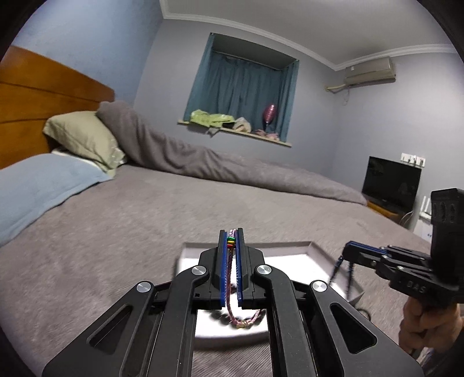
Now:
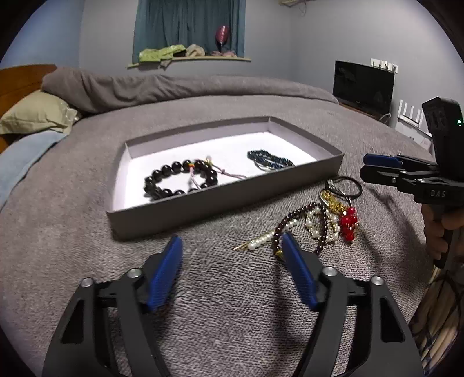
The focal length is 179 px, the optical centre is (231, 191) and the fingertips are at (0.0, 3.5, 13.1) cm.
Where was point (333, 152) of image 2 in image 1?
[358, 290]
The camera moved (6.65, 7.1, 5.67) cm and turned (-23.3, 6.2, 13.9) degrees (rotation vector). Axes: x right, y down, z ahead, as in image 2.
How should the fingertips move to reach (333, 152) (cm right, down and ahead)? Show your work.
Same point in image 1: (358, 290)
Lens distortion: too large to triangulate
Depth: about 23.3 cm
Right of the camera: about 15.3 cm
Down from the camera: about -5.8 cm
From the fingertips = (right, down, depth) - fingertips = (15.3, -5.8, 23.3) - (0.0, 3.5, 13.1) = (15.3, -9.3, 10.2) cm
Would the fingertips close on that exact spot? no
